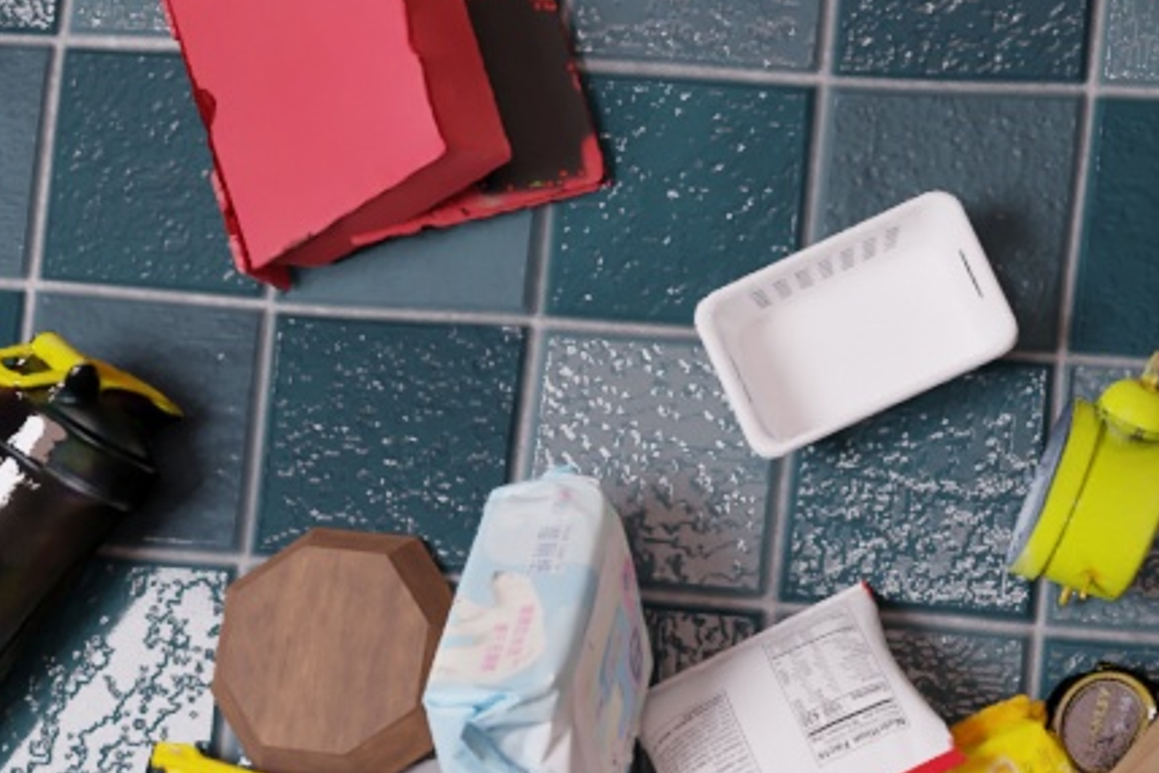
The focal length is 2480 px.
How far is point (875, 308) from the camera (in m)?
1.105
